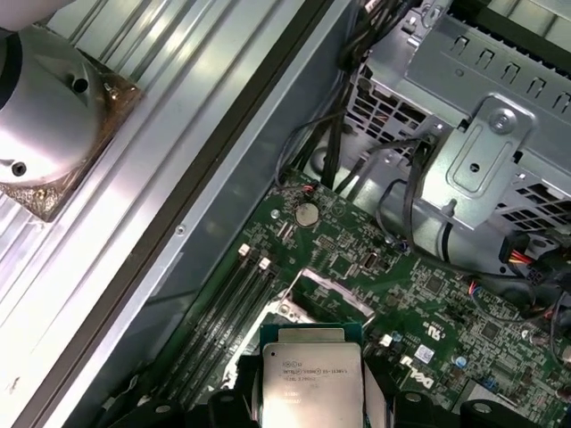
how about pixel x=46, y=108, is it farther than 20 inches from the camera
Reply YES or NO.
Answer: NO
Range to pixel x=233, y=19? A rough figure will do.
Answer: about 0.36 metres
